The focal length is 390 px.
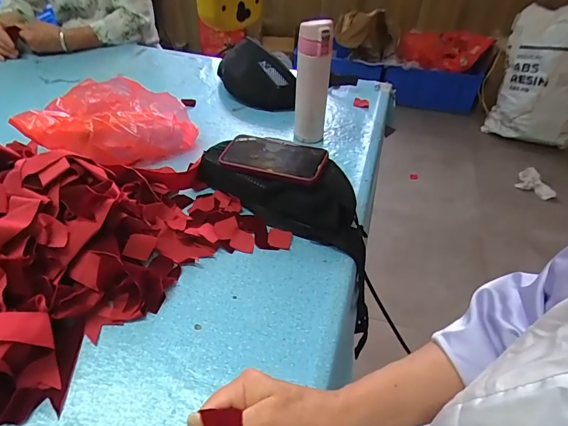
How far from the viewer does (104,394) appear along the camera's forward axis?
40.6 centimetres

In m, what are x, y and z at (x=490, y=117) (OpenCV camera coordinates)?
(1.105, -0.515, 2.079)

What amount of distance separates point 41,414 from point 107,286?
149 mm

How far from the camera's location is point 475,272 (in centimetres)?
147.4

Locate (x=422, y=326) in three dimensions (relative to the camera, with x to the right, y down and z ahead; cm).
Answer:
(51.7, 42.4, 144.3)

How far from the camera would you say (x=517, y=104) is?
77.61 inches

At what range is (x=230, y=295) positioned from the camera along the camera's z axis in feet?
1.67

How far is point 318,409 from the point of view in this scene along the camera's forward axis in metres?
0.31

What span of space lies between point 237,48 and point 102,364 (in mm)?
720

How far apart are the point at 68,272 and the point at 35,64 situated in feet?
2.49

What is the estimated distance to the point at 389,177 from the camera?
5.637 feet

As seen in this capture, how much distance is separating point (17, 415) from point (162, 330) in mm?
158

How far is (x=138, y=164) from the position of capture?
702 mm

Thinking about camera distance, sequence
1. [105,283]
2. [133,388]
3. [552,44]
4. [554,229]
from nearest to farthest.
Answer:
[133,388], [105,283], [554,229], [552,44]

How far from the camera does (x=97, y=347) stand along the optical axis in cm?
44.8

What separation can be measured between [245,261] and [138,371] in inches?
7.65

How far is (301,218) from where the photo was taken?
594 mm

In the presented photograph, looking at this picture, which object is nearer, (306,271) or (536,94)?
(306,271)

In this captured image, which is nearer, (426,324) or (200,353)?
(200,353)

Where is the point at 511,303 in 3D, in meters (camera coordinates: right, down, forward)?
(0.219, 0.088, 0.374)

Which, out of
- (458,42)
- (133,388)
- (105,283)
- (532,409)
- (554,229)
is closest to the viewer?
(532,409)

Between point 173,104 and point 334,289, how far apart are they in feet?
1.48

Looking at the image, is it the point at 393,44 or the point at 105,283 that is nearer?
the point at 105,283
